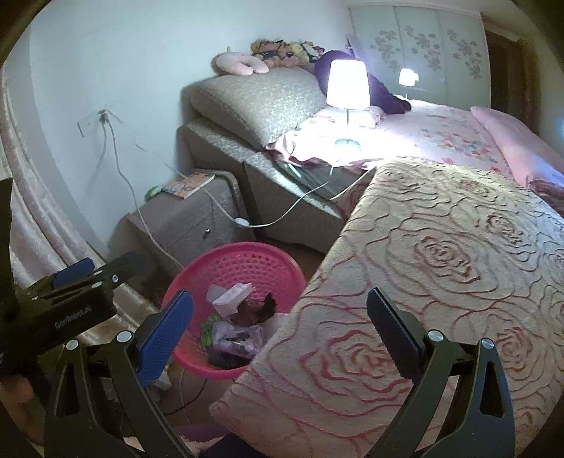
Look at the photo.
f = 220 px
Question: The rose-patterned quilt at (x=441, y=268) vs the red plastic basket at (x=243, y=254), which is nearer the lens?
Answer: The rose-patterned quilt

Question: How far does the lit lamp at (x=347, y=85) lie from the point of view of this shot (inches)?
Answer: Around 24.3 in

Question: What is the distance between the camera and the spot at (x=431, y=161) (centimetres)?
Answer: Around 61.1 cm

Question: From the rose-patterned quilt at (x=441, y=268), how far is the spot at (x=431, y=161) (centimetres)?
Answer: Around 65.7 cm

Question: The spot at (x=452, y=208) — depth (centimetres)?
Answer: Around 21.9 cm

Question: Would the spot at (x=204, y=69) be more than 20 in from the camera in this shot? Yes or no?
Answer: Yes

